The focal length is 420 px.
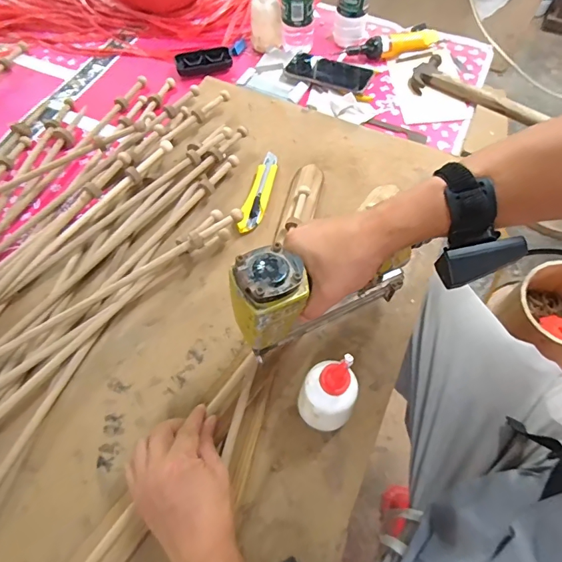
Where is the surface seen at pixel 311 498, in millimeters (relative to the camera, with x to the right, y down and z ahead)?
(34, 240, 461)

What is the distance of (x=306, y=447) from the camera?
0.489 meters

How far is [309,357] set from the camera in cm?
54.3

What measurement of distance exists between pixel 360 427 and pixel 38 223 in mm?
550

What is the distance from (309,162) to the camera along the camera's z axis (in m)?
0.695

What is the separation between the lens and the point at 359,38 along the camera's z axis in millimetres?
822

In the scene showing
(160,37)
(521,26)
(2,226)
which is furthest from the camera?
(521,26)

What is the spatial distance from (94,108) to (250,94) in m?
0.284

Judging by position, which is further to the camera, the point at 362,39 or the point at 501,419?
the point at 362,39

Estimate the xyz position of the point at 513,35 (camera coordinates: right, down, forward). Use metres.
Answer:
(0.898, -0.947, 1.614)

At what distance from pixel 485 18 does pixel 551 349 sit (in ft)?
4.730

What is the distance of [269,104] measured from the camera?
0.745 m

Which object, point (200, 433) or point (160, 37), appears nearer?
point (200, 433)

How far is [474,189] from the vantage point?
1.106 ft

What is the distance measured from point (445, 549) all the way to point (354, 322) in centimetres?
26.3

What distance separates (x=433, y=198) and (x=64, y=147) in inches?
25.11

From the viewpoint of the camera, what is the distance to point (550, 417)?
501mm

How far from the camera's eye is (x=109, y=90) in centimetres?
77.0

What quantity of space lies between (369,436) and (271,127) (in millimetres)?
519

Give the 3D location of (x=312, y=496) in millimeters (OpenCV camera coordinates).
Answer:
(35, 238, 462)

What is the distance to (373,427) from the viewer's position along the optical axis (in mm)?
484

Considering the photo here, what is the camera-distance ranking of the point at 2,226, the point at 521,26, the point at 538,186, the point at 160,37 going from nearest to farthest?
the point at 538,186 < the point at 2,226 < the point at 160,37 < the point at 521,26

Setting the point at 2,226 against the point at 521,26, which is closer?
the point at 2,226
